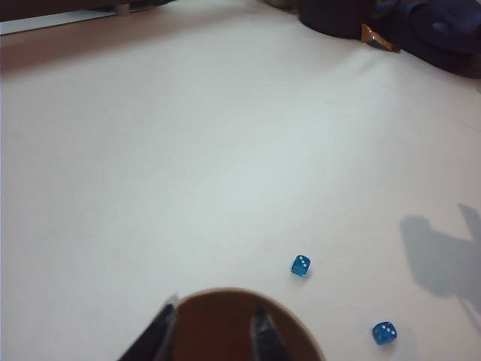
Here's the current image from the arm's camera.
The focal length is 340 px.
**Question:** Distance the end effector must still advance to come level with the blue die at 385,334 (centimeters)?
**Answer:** 9.2cm.

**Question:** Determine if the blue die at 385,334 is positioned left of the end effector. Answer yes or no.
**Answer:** no

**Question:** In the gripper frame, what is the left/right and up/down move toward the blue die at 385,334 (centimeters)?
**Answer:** Right by 10.3cm, down by 12.7cm.

